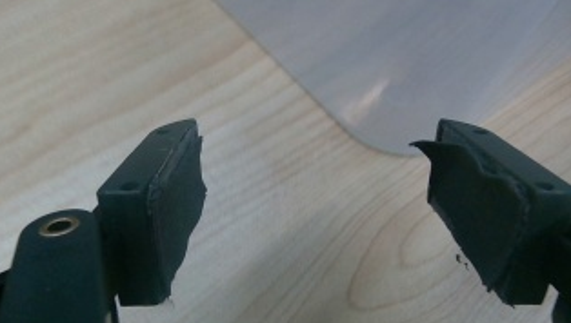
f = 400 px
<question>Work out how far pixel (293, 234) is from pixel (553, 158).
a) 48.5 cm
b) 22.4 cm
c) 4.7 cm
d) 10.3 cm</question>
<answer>d</answer>
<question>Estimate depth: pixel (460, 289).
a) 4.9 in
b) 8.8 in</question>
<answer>a</answer>
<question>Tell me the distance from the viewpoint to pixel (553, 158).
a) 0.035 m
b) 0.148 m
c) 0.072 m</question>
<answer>b</answer>
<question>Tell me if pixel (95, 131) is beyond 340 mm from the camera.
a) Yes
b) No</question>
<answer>b</answer>
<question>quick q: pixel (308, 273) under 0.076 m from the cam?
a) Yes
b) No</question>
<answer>b</answer>
